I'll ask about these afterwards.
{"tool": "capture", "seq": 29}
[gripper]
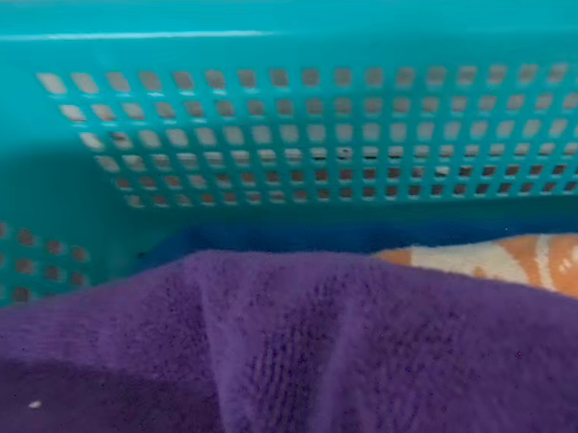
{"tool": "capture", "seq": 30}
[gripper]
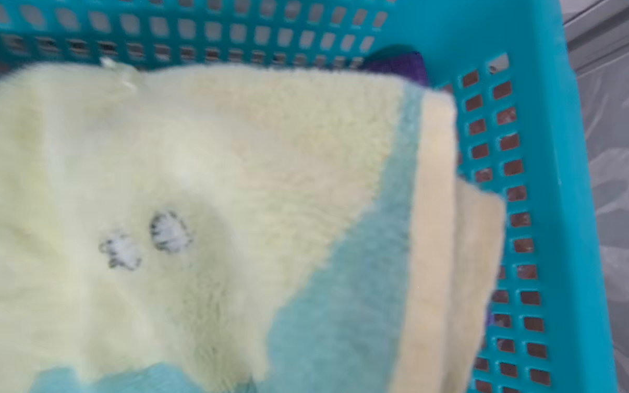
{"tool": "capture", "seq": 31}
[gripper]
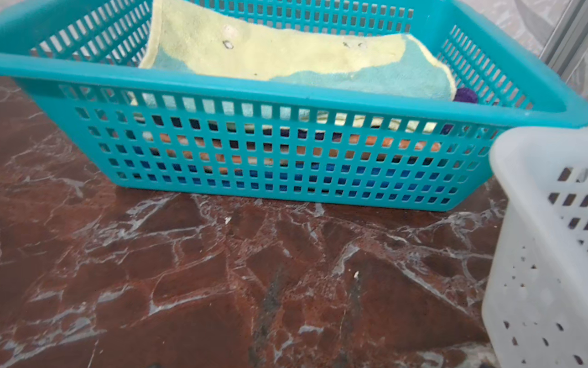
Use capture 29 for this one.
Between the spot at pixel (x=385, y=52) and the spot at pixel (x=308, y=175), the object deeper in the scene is the spot at pixel (x=308, y=175).
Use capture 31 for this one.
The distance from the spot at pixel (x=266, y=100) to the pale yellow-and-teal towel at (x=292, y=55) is 154 mm.
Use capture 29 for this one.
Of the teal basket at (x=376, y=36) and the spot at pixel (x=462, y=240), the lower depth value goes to the teal basket at (x=376, y=36).
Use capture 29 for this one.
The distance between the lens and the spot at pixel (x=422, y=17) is 160 mm.
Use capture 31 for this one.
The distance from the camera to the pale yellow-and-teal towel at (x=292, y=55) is 293 mm.
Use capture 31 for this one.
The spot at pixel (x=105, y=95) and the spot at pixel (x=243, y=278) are 125 mm apart.
